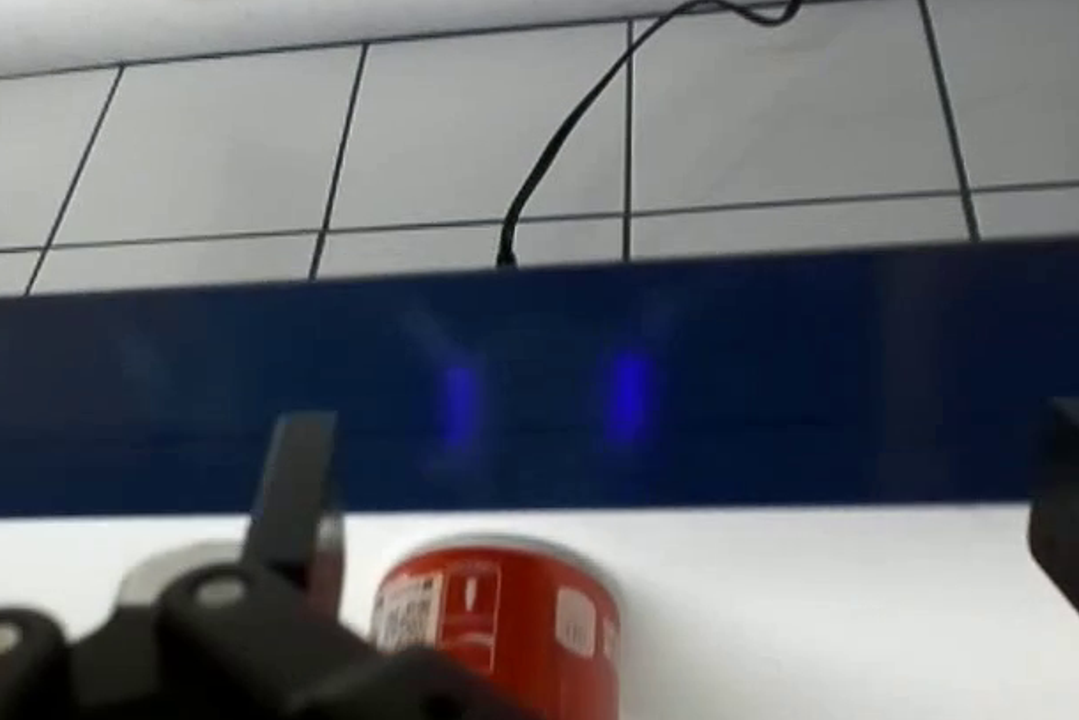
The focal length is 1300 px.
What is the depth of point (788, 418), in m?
0.277
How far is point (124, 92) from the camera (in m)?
1.015
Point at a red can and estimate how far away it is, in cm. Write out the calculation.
Location: (508, 602)
Edge pixels: (398, 563), (616, 667)
Size in the image = sqrt((616 - 398)**2 + (667 - 563)**2) = 242 px
Real size ~ 5.3 cm
Depth = focal length * real size / size in the image = 1300 * 5.3 / 242 = 28.5 cm
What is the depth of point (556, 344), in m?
0.303
